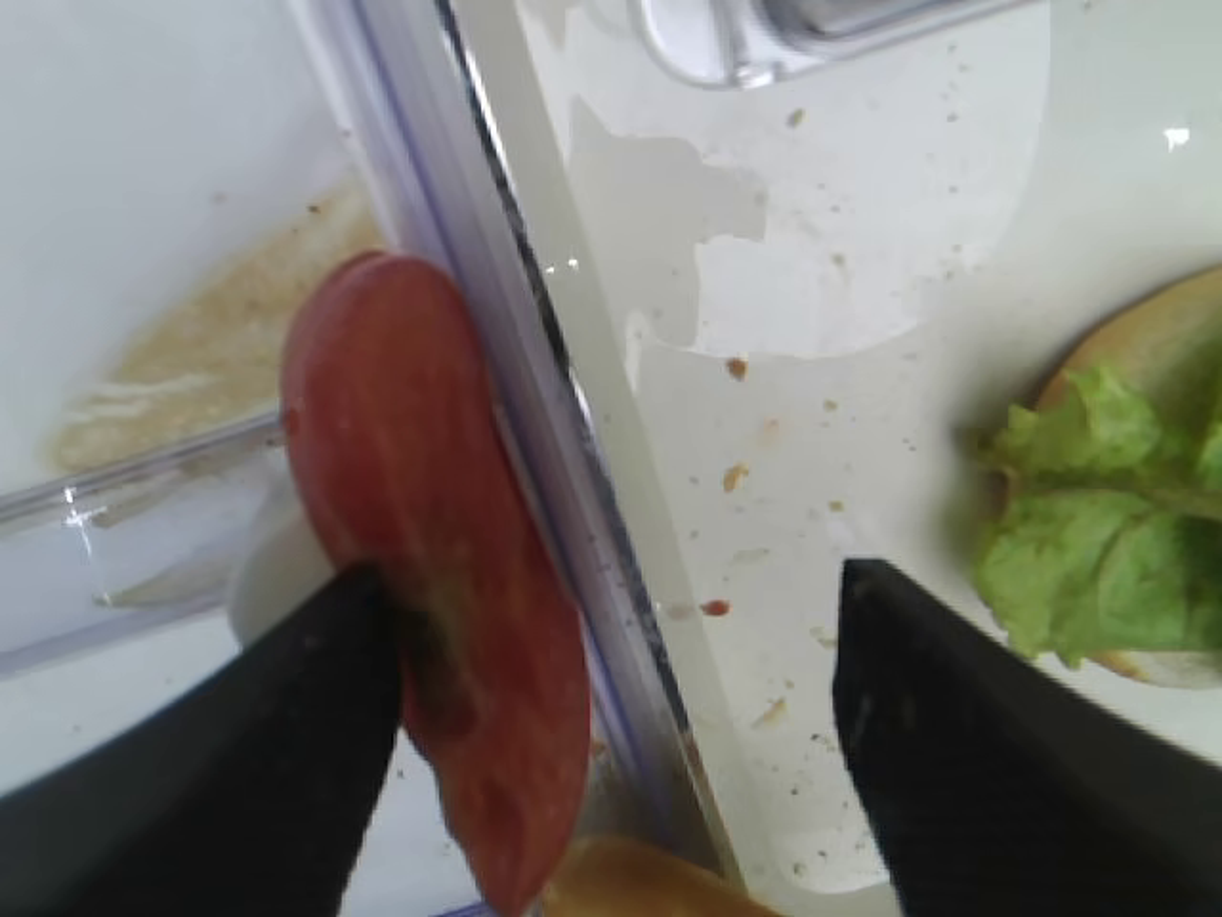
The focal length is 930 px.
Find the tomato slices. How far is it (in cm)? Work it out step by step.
Pixel: (447, 633)
Edge pixels: (335, 272), (555, 867)
Size in pixels = √((555 - 335)² + (867 - 272)²) = 634 px
Actual size ≈ 8.8 cm
Depth = focal length × actual size / size in pixels = 930 × 8.8 / 634 = 12.9 cm
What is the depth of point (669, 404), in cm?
17.7
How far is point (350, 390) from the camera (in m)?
0.12
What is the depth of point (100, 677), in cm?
18.9
